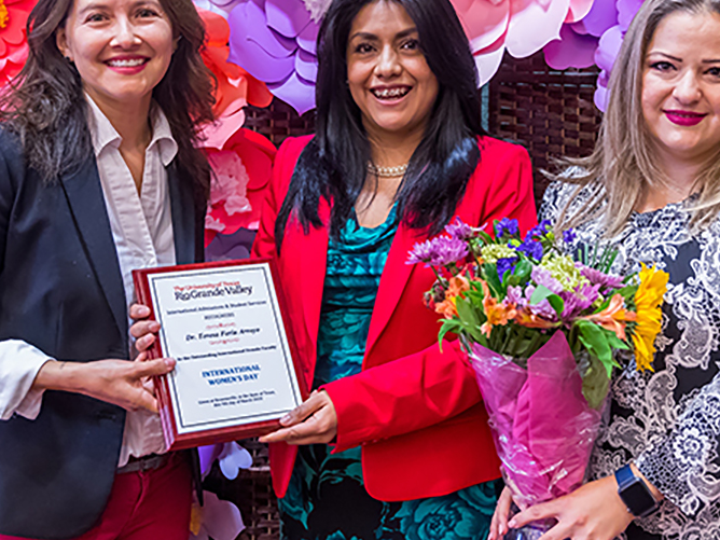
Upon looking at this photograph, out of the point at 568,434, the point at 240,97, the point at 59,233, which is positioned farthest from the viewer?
the point at 240,97

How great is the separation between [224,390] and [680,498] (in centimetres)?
83

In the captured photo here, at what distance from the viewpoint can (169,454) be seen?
1.77 meters

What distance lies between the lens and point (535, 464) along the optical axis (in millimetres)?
1346

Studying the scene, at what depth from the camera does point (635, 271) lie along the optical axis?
1.48m

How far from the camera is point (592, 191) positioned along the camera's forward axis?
1.66 m

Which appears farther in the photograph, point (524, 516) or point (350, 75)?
point (350, 75)

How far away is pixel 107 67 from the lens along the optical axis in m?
1.63

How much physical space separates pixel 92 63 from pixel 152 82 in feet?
0.40

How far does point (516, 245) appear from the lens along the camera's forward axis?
1.27m

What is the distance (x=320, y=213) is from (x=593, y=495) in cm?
80

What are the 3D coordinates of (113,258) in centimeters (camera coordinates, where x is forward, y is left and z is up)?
(161, 48, 2)

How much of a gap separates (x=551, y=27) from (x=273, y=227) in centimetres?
86

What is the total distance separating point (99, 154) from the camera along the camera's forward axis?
1661 millimetres

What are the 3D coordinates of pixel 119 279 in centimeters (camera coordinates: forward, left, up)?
(162, 47, -2)

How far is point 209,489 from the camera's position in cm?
250

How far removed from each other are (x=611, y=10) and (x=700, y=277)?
922mm

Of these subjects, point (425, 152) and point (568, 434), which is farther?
point (425, 152)

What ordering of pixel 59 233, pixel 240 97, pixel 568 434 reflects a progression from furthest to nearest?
pixel 240 97
pixel 59 233
pixel 568 434

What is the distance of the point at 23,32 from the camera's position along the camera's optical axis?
210 centimetres

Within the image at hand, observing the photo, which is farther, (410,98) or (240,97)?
(240,97)

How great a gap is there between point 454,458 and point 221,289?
588 mm

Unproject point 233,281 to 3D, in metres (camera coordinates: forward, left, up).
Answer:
(1.62, 0.25, -0.02)
